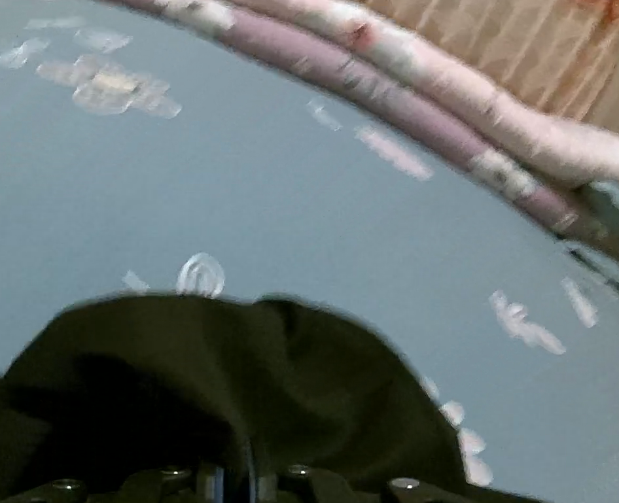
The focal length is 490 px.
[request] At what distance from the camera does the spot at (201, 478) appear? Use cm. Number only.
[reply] 9.9
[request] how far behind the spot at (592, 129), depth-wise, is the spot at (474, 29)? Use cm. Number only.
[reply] 109.2
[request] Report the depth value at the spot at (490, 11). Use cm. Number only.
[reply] 211.8
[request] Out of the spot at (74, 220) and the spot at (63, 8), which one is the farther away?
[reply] spot at (63, 8)
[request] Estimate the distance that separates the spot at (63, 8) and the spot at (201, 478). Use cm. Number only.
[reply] 95.0
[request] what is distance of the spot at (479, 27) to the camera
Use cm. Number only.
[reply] 216.8
